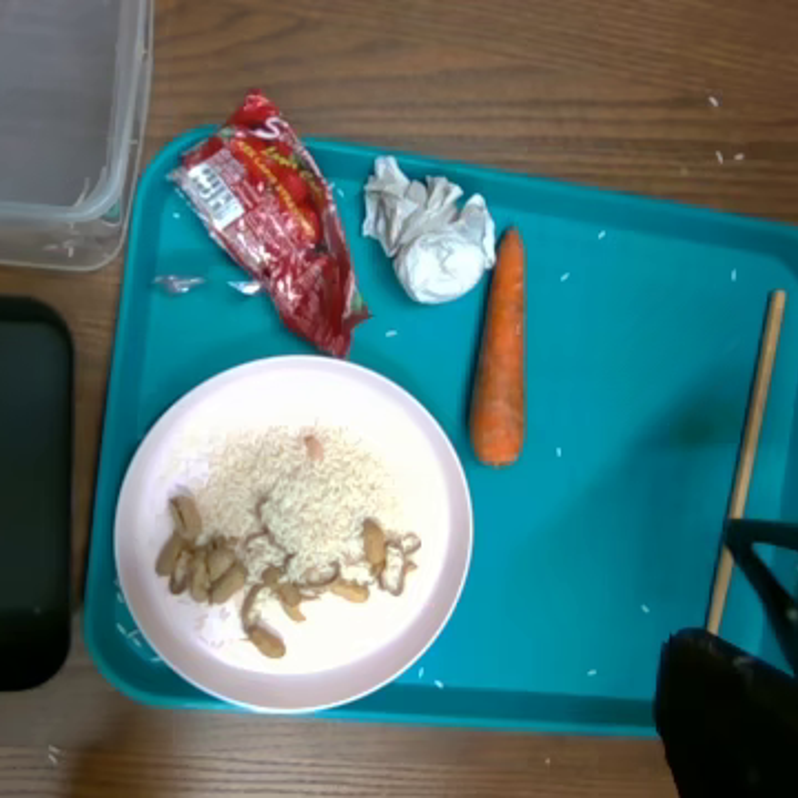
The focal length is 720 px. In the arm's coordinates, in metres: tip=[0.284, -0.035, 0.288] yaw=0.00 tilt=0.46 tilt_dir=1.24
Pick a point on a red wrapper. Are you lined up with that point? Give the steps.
Red wrapper: pixel (249, 176)
Spot straight below the gripper: (227, 454)
Error right in the image ≈ 0.009 m
Error up in the image ≈ 0.142 m
Image right, in the arm's axes = (cos(yaw), sin(yaw)) = (cos(0.00), sin(0.00)) = (1.000, 0.000)
Image up, in the arm's axes = (-sin(yaw), cos(yaw)) = (0.000, 1.000)
Move = error right × image right + error up × image up = 0.009 × (1.000, 0.000) + 0.142 × (0.000, 1.000) = (0.009, 0.142) m
New position = tip + move = (0.284, -0.035) + (0.009, 0.142) = (0.293, 0.107) m
Length of the move = √(0.009² + 0.142²) = 0.142 m
Lined up (within 0.02 m)? 0.142 ≥ 0.02, so no
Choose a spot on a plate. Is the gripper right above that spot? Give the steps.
Plate: pixel (362, 641)
Spot straight below the gripper: (227, 454)
Error right in the image ≈ 0.073 m
Error up in the image ≈ -0.103 m
Image right, in the arm's axes = (cos(yaw), sin(yaw)) = (cos(0.00), sin(0.00)) = (1.000, 0.000)
Image up, in the arm's axes = (-sin(yaw), cos(yaw)) = (0.000, 1.000)
Move = error right × image right + error up × image up = 0.073 × (1.000, 0.000) + (-0.103) × (0.000, 1.000) = (0.073, -0.103) m
New position = tip + move = (0.284, -0.035) + (0.073, -0.103) = (0.357, -0.138) m
Length of the move = √(0.073² + (-0.103)²) = 0.126 m
Lined up (within 0.02 m)? 0.126 ≥ 0.02, so no
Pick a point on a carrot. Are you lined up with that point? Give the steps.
Carrot: pixel (499, 389)
Spot straight below the gripper: (227, 454)
Error right in the image ≈ 0.142 m
Error up in the image ≈ 0.035 m
Image right, in the arm's axes = (cos(yaw), sin(yaw)) = (cos(0.00), sin(0.00)) = (1.000, 0.000)
Image up, in the arm's axes = (-sin(yaw), cos(yaw)) = (0.000, 1.000)
Move = error right × image right + error up × image up = 0.142 × (1.000, 0.000) + 0.035 × (0.000, 1.000) = (0.142, 0.035) m
New position = tip + move = (0.284, -0.035) + (0.142, 0.035) = (0.426, 0.000) m
Length of the move = √(0.142² + 0.035²) = 0.146 m
Lined up (within 0.02 m)? 0.146 ≥ 0.02, so no
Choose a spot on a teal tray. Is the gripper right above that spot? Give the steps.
Teal tray: pixel (657, 273)
Spot straight below the gripper: (227, 454)
Error right in the image ≈ 0.248 m
Error up in the image ≈ 0.103 m
Image right, in the arm's axes = (cos(yaw), sin(yaw)) = (cos(0.00), sin(0.00)) = (1.000, 0.000)
Image up, in the arm's axes = (-sin(yaw), cos(yaw)) = (0.000, 1.000)
Move = error right × image right + error up × image up = 0.248 × (1.000, 0.000) + 0.103 × (0.000, 1.000) = (0.248, 0.103) m
New position = tip + move = (0.284, -0.035) + (0.248, 0.103) = (0.532, 0.068) m
Length of the move = √(0.248² + 0.103²) = 0.269 m
Lined up (within 0.02 m)? 0.269 ≥ 0.02, so no
